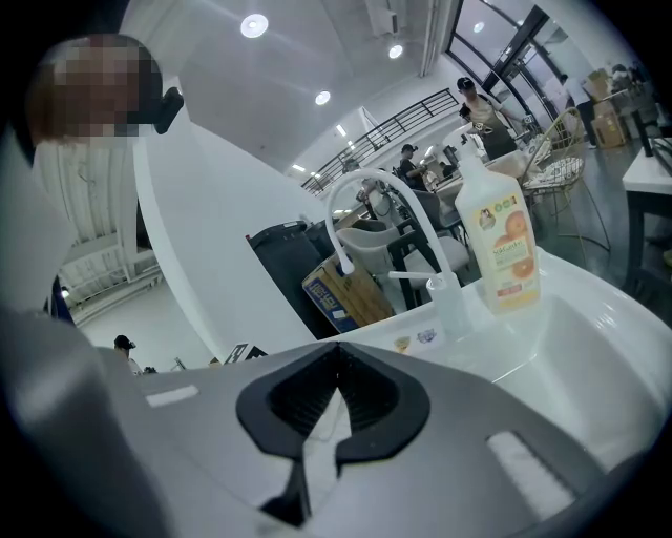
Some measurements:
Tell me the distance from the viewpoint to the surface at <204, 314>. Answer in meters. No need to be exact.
roughly 0.30 m
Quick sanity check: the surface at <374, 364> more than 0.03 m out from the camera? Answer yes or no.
yes
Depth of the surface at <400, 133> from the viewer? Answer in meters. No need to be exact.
roughly 3.94 m
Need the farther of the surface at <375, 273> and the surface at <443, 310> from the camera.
the surface at <375, 273>
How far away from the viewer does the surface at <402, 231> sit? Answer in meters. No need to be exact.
roughly 0.94 m
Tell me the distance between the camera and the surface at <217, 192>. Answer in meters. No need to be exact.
roughly 0.46 m
